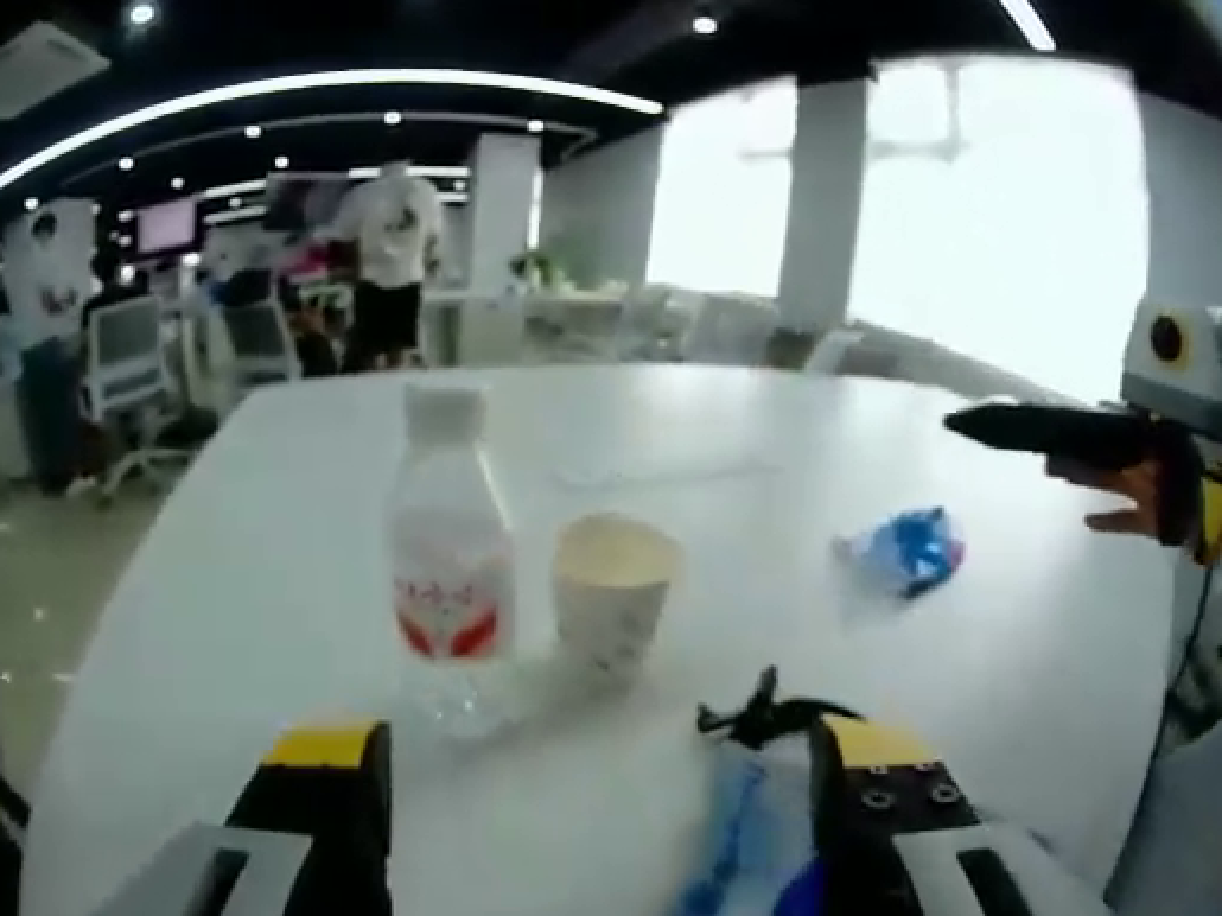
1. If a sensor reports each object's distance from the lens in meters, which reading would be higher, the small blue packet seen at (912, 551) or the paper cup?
the small blue packet
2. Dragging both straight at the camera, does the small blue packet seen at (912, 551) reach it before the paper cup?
no
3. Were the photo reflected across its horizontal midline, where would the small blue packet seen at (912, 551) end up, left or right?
right
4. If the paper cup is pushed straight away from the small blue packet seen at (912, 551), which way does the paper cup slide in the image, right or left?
left
